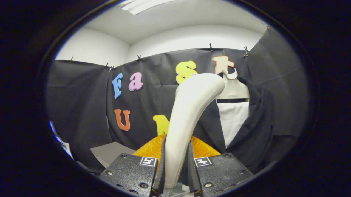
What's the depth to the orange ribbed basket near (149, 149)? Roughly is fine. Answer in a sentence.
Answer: The orange ribbed basket near (149, 149) sits 9 centimeters from the camera.
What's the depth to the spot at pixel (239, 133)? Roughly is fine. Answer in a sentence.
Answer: The spot at pixel (239, 133) sits 21 centimeters from the camera.
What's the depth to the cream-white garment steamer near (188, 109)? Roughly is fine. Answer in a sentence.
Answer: The cream-white garment steamer near (188, 109) sits 12 centimeters from the camera.
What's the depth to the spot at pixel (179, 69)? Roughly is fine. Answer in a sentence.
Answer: The spot at pixel (179, 69) sits 73 centimeters from the camera.
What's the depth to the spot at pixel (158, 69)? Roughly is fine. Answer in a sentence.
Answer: The spot at pixel (158, 69) sits 81 centimeters from the camera.
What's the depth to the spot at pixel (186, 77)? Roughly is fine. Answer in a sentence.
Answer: The spot at pixel (186, 77) sits 71 centimeters from the camera.
